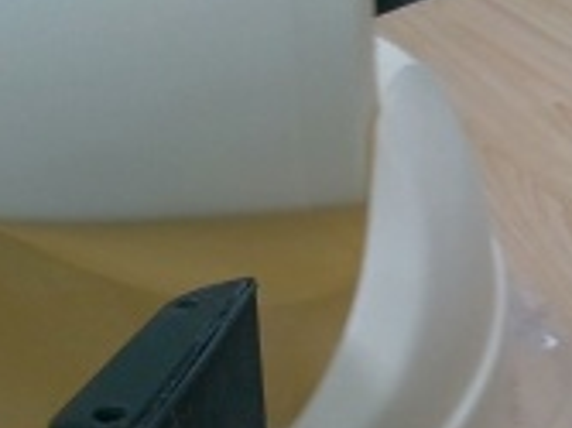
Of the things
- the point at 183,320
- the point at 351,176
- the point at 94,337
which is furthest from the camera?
the point at 94,337

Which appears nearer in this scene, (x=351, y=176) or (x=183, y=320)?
(x=183, y=320)

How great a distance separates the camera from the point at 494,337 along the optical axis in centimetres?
13.1

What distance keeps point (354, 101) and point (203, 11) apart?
23mm

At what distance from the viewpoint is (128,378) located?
76 millimetres

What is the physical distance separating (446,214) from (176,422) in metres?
0.061

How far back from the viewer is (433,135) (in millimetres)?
121

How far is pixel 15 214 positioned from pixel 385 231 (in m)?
0.053

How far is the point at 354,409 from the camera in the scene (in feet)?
0.346

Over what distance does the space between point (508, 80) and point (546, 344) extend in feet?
0.972

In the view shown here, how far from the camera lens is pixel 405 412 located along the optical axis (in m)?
0.110

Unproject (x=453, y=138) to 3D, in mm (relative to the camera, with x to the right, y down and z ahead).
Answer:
(29, -13, 127)

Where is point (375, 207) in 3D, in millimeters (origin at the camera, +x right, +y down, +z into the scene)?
(13, -1, 111)

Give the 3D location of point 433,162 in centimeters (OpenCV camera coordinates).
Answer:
(2.4, -0.8, 11.8)

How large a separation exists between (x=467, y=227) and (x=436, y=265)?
0.014 m

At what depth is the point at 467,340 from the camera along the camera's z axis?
12.1 centimetres

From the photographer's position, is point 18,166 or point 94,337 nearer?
point 18,166

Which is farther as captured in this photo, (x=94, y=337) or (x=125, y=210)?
(x=94, y=337)

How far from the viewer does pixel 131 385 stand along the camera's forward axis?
0.075 meters

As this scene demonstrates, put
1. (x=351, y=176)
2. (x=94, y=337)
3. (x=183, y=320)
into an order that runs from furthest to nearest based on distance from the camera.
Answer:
(x=94, y=337) > (x=351, y=176) > (x=183, y=320)

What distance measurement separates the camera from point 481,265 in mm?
127

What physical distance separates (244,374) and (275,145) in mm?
33

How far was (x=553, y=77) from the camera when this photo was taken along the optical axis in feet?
1.397
